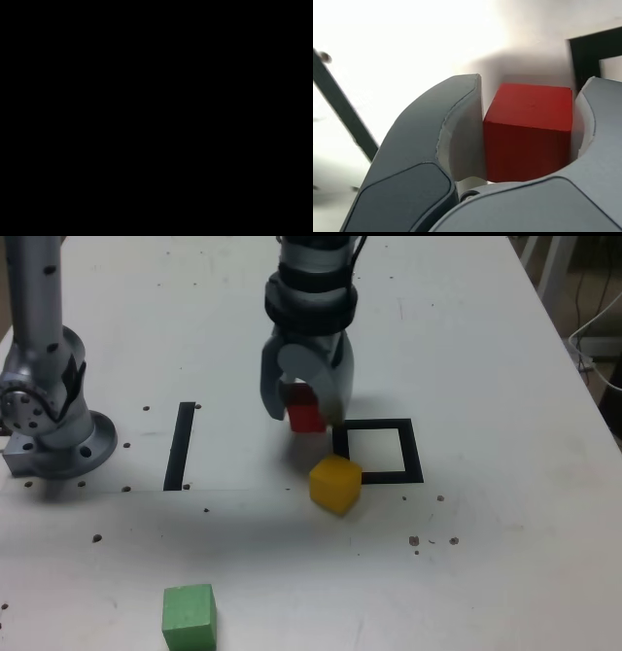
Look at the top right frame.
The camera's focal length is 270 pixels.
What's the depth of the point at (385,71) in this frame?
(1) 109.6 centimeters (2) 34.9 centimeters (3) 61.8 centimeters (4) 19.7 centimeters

(4) 19.7 centimeters

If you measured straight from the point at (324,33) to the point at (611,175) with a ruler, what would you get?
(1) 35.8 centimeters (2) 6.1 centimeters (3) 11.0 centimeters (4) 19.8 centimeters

(4) 19.8 centimeters

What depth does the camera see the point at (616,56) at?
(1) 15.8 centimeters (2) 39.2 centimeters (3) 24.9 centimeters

(1) 15.8 centimeters

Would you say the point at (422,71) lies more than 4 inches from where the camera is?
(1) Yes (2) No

(1) Yes

